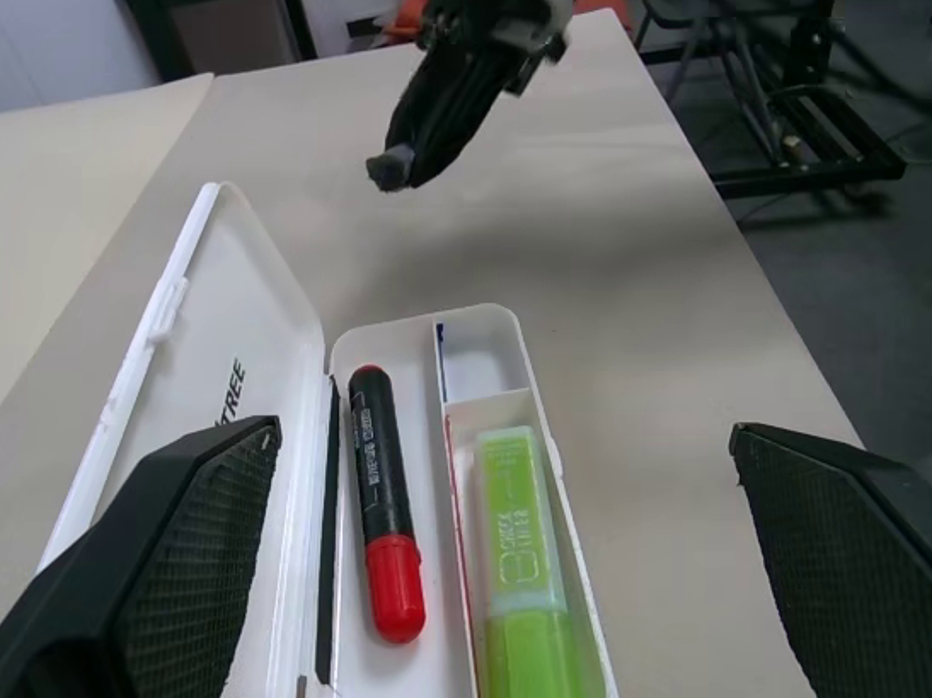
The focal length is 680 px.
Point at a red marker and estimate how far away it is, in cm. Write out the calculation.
Location: (392, 559)
Edge pixels: (361, 506), (407, 501)
Apparent size = √((407 - 361)² + (506 - 501)²) = 46 px
Physical size ≈ 1.6 cm
Depth = focal length · physical size / apparent size = 680 · 1.6 / 46 = 23.7 cm
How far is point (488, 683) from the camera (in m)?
0.20
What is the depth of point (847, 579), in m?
0.07
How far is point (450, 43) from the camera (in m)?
0.28
